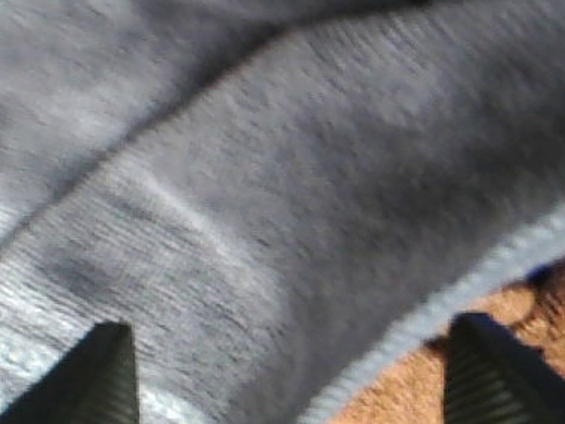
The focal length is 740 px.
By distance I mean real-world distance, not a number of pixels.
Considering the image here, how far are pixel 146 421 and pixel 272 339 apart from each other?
1.72 inches

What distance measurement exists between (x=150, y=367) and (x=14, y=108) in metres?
0.061

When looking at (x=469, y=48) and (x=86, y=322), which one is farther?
(x=86, y=322)

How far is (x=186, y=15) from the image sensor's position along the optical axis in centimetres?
12.6

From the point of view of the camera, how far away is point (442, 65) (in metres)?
0.114

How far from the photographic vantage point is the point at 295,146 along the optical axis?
0.132 m

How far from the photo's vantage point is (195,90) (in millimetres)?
138

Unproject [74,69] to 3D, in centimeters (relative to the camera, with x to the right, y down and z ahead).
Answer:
(-3.8, -2.6, 13.5)

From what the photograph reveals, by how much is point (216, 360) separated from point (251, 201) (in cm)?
3.7

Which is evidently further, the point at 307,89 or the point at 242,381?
the point at 242,381

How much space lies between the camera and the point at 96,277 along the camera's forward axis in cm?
15.6

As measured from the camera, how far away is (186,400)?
0.161 meters

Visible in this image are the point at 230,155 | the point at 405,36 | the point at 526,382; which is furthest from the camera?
the point at 230,155

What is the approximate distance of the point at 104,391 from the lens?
3.99 inches

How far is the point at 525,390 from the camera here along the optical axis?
93mm

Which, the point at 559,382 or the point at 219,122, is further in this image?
the point at 219,122

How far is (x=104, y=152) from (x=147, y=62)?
23 mm

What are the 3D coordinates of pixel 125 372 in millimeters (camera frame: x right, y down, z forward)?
(-23, 24, 112)

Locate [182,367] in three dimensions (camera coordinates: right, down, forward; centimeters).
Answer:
(-2.1, 3.3, 15.8)

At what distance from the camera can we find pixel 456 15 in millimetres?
111

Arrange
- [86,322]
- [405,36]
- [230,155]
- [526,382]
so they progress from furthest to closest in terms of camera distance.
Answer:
[86,322]
[230,155]
[405,36]
[526,382]

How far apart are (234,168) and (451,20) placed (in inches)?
1.90

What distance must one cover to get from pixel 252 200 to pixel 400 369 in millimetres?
68
